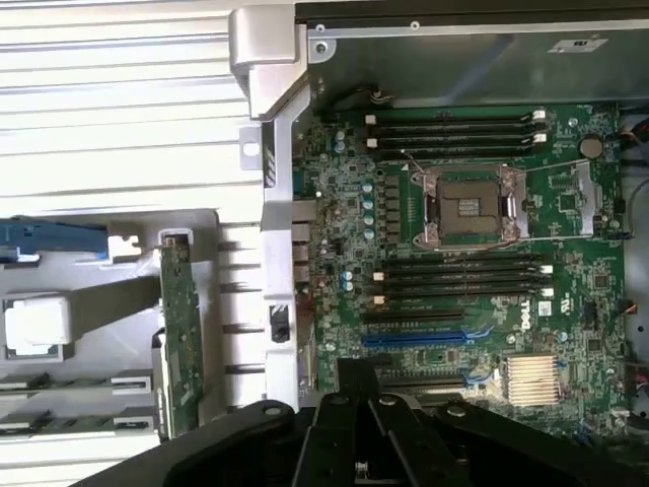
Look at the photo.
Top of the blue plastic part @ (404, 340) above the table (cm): 2
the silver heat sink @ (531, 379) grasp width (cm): 5
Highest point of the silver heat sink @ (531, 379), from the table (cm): 2
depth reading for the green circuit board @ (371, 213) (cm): 36
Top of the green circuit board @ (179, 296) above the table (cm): 7
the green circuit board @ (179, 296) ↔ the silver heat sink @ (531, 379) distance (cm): 31
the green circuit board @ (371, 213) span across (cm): 28
